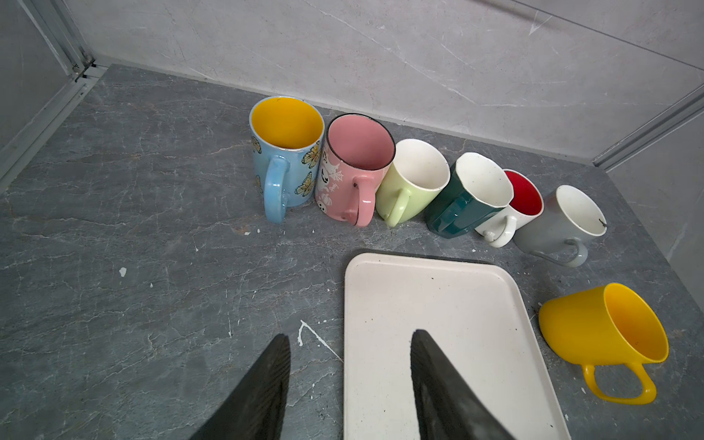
Suppose the yellow mug at [600, 326] is pushed on its left side, camera view. Does it slide toward the dark teal mug at [446, 216]? Answer: no
Picture this frame reflected across its vertical center line. On which side of the yellow mug at [600, 326], left or right, does the pale green mug at [404, 185] land? Answer: right
If the grey mug at [570, 222] were pushed sideways toward the image's nearest edge, would it go left or right? Answer: right
